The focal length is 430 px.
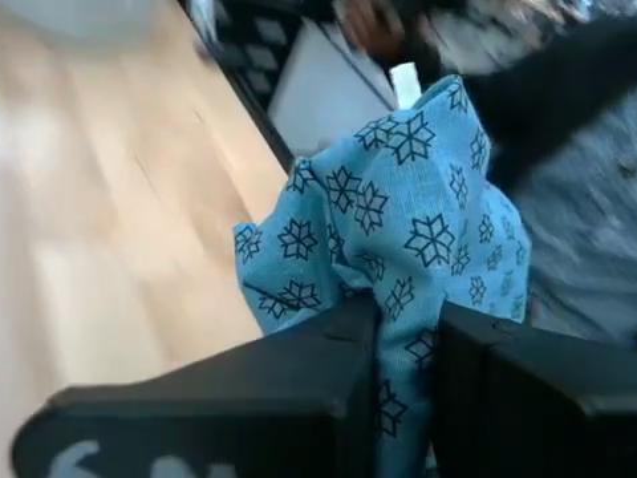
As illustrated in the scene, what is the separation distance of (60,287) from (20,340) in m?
0.034

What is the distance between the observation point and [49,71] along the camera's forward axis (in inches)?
14.18

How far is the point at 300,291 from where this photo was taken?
0.100 m

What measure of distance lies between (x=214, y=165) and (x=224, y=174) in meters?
0.012

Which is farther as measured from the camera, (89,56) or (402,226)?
(89,56)

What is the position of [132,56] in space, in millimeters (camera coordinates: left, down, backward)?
(176, -174, -424)

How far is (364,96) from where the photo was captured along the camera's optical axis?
268.8cm

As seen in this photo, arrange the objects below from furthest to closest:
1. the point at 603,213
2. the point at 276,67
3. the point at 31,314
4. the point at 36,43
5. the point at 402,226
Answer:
the point at 276,67, the point at 603,213, the point at 36,43, the point at 31,314, the point at 402,226

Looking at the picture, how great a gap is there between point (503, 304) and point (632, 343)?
58.0 centimetres

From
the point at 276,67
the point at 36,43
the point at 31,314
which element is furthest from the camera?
the point at 276,67

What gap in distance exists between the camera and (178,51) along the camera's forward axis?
0.470 metres

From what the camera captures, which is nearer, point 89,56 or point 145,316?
point 145,316

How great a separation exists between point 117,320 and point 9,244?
7.2cm

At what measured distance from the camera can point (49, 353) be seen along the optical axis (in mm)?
212

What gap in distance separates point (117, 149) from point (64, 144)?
0.033m

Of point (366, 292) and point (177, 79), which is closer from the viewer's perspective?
point (366, 292)

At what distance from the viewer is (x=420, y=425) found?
0.084m

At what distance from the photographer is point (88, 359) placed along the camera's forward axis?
216 mm

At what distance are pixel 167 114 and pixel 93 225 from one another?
14.7 centimetres

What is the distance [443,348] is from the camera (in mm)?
77

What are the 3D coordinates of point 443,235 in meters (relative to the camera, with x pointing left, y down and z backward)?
(-0.025, -0.001, -0.085)

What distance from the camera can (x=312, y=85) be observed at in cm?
249.4

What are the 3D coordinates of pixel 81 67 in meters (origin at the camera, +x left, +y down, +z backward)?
(0.200, -0.146, -0.381)
